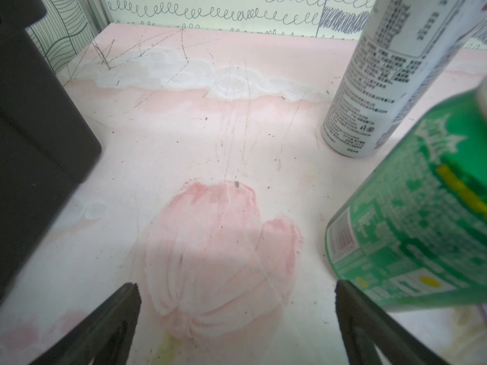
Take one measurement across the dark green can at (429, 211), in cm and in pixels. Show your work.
Actual size ≈ 7.7 cm
Edge pixels: (429, 111), (429, 306)
Apparent size = 306 - 111 = 195 px
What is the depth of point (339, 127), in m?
0.18
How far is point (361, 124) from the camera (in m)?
0.17
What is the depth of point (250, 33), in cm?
33.7
